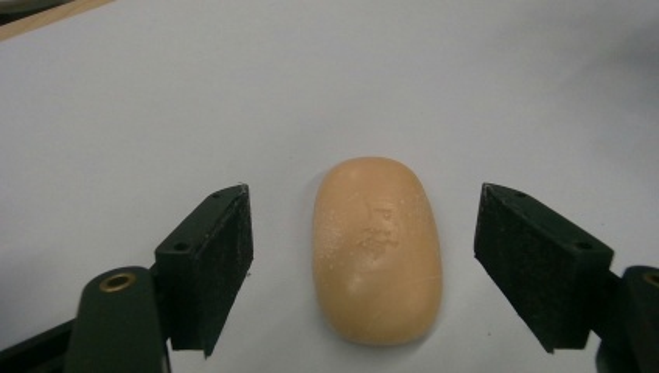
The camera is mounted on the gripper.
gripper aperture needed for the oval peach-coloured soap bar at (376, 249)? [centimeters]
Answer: Roughly 6 cm
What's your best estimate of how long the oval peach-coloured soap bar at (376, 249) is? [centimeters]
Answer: Roughly 9 cm
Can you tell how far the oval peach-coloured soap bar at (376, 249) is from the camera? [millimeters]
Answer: Roughly 144 mm
